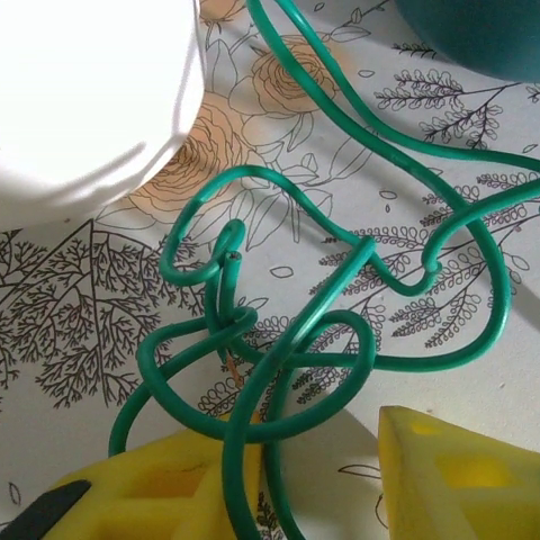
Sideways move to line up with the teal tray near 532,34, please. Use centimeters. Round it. right by 5 cm
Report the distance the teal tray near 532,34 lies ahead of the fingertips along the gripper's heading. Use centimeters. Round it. around 5 cm
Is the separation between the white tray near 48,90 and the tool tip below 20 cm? yep
